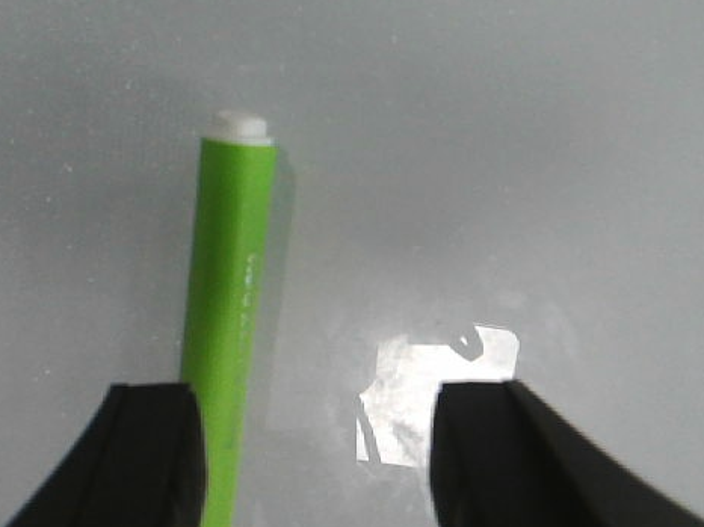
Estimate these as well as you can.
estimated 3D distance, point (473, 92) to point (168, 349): 9.1 centimeters
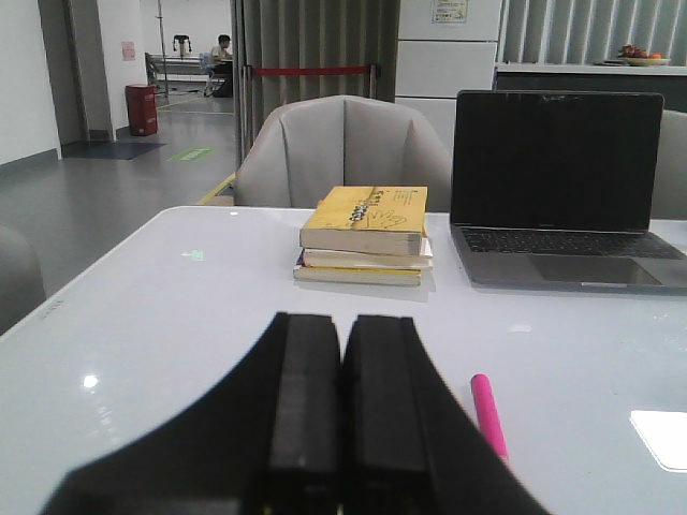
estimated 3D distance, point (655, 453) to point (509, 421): 9.9 centimeters
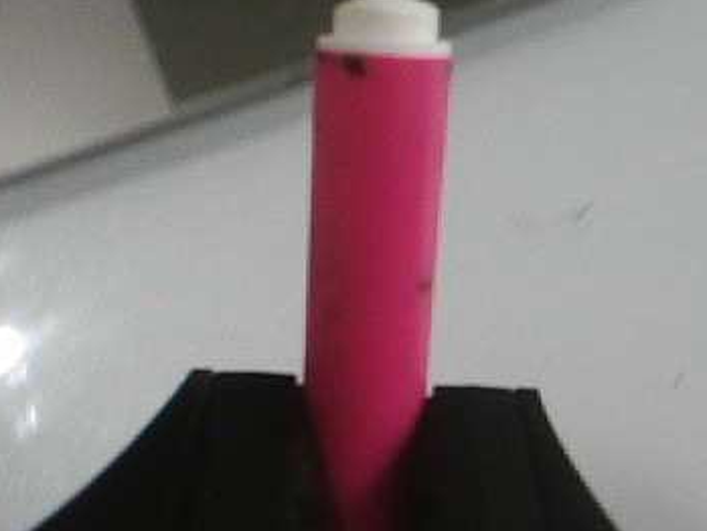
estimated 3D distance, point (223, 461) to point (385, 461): 1.9 centimeters
